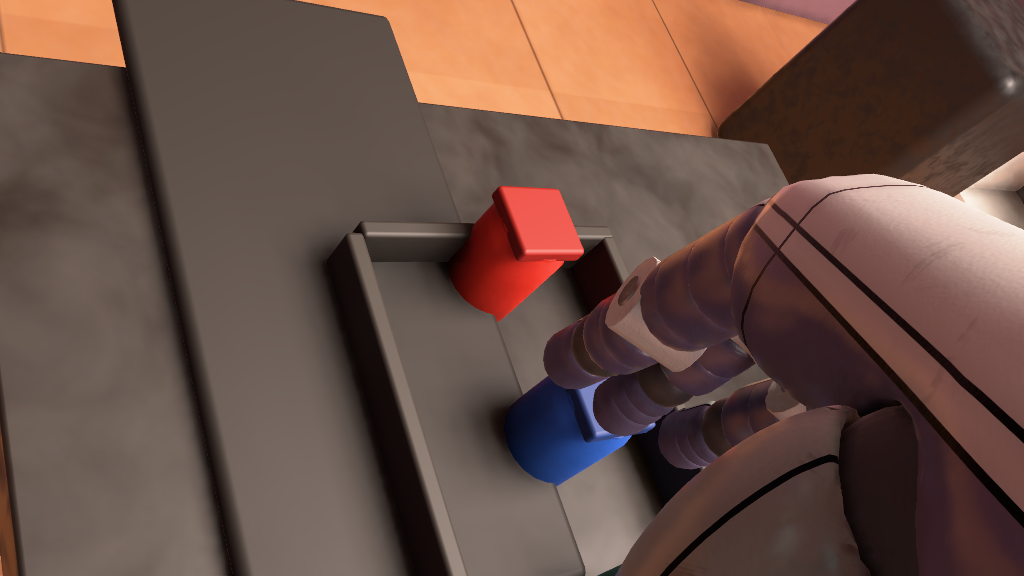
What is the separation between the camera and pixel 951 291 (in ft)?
0.273

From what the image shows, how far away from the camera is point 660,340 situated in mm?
162

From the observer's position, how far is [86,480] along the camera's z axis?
290mm

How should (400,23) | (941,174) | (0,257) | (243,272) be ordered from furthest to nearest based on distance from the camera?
(941,174), (400,23), (243,272), (0,257)

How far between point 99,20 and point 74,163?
4.230 feet

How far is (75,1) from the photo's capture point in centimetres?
146.3

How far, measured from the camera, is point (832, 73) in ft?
6.743

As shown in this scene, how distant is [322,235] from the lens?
1.247 feet

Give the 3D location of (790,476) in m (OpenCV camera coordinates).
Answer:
(0.025, 0.017, 0.080)

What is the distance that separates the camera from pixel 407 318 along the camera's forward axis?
0.382 metres

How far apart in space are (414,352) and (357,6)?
160.2 centimetres

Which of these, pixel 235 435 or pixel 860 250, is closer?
pixel 860 250

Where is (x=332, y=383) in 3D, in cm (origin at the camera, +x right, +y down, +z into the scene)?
(-6.8, 3.6, 34.7)

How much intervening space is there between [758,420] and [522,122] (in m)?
0.349

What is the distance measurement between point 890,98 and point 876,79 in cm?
5.6

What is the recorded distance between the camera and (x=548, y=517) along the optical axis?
36.9 cm

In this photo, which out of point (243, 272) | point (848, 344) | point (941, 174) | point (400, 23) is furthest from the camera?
point (941, 174)

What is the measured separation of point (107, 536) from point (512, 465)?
154mm

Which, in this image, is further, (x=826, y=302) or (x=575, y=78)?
(x=575, y=78)

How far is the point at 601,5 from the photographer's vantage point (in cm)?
237.4

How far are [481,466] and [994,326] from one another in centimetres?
30.1

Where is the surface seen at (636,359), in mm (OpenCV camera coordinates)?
(24, 14, 174)

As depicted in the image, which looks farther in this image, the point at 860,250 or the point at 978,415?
the point at 860,250
